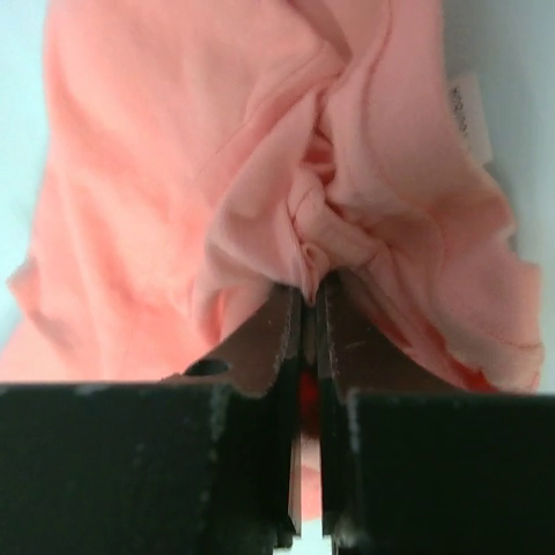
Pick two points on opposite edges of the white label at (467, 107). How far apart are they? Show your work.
Real span: about 2.3 cm
Opposite edges: (461, 75), (479, 164)
Span in pixels = sqrt((479 - 461)^2 + (164 - 75)^2) = 91 px
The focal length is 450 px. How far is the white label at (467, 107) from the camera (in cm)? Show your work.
Distance from the camera = focal length * real span / span in pixels = 450 * 2.3 / 91 = 11.4 cm
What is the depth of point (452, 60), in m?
0.114
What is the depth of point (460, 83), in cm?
11.4
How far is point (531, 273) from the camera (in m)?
0.123
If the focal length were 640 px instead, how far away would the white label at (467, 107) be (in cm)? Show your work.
Distance from the camera = focal length * real span / span in pixels = 640 * 2.3 / 91 = 16.2 cm
